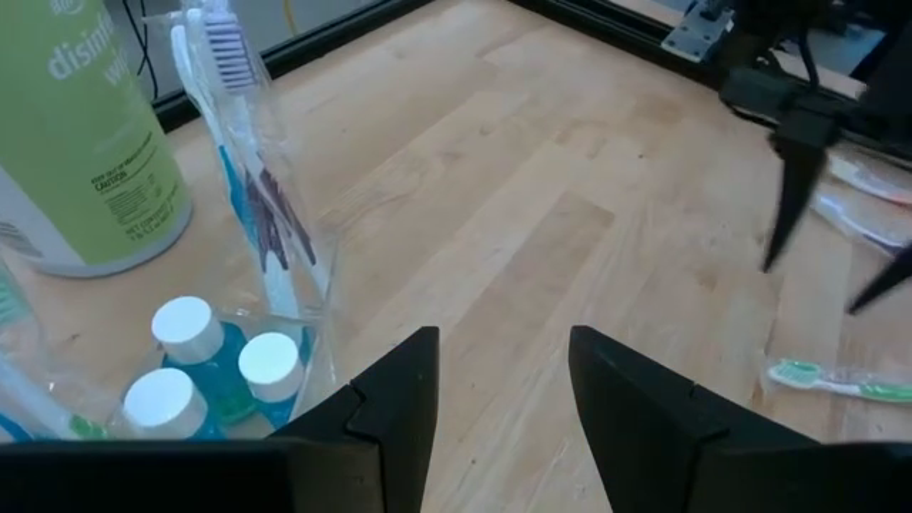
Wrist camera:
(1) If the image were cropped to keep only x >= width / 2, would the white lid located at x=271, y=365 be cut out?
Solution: yes
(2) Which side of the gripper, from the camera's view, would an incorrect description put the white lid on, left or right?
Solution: right
